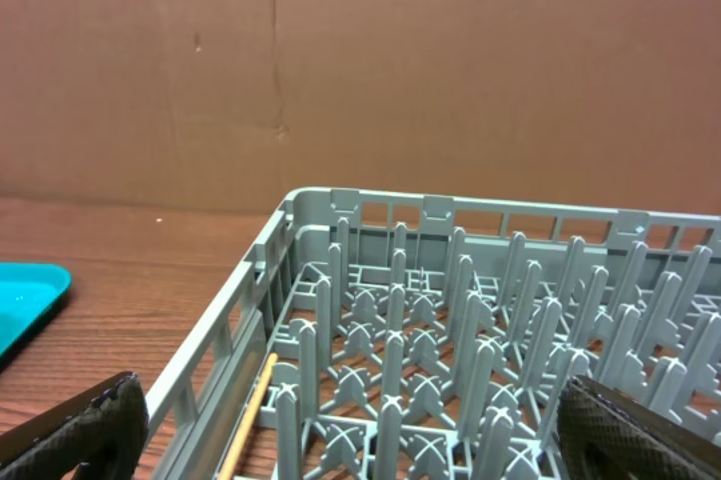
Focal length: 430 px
Is the thin wooden stick to the gripper's left or to its right? Use a full sentence. Answer: In this image, the thin wooden stick sits on the gripper's left.
Give the lateral move that would center the gripper on the grey dish rack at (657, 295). (in mm) Use a full sentence. Answer: For the fingers to line up with the grey dish rack, the hand should shift 257 millimeters right.
In the wrist cam, what up/down offset separates the end effector's pointing axis from the thin wooden stick, in mm? Use a full sentence. Answer: Viewed through the wrist-mounted camera, the thin wooden stick is displaced vertically from the gripper's boresight by 151 millimeters down.
remaining fingertip advance to the grey dish rack, in mm? Use a full sentence. Answer: Counting only the direction the gripper points, the grey dish rack is ahead of the jaw tips by 238 millimeters.
